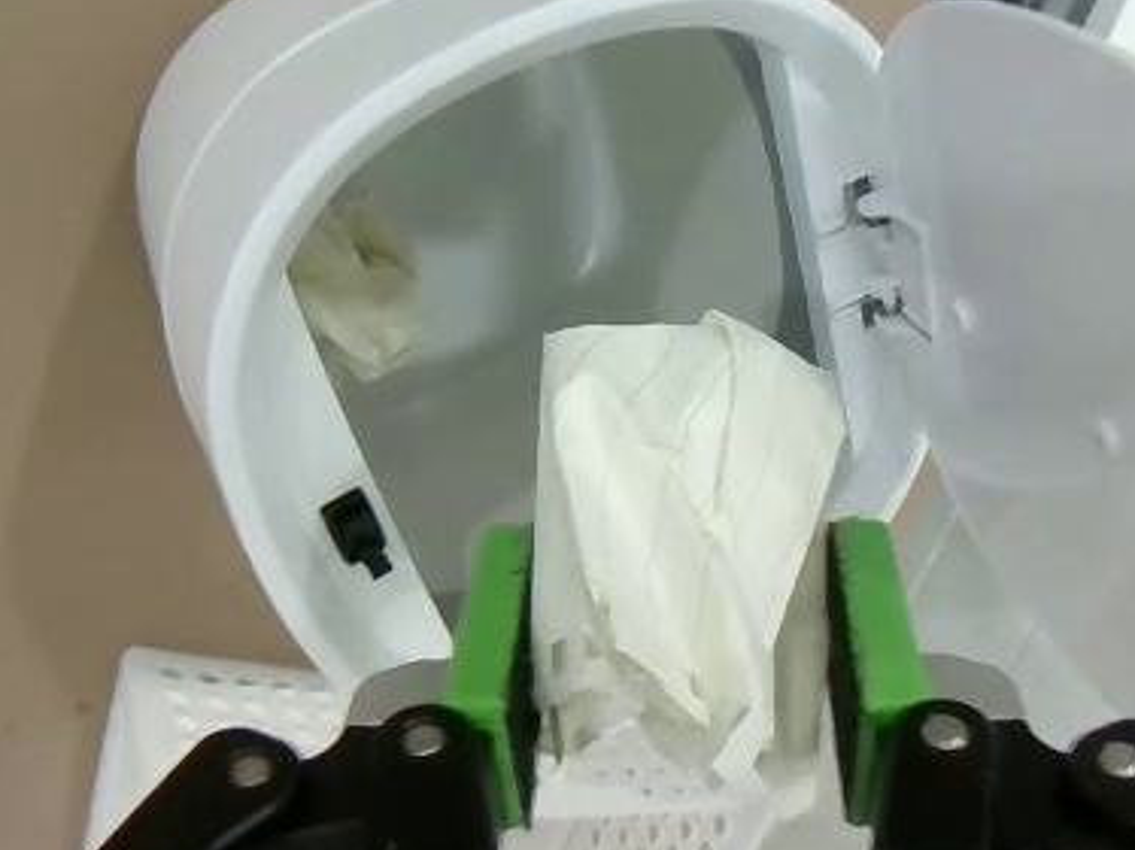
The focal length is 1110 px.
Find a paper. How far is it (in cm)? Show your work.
Position in the image: (690, 438)
Edges: (675, 760), (696, 326)
Size in the image = √((696 − 675)² + (760 − 326)²) = 435 px
True size ≈ 5.3 cm
Distance = focal length × true size / size in the image = 1110 × 5.3 / 435 = 13.5 cm
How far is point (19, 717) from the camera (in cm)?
26.1
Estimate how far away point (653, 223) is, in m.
0.284
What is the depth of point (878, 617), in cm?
12.0
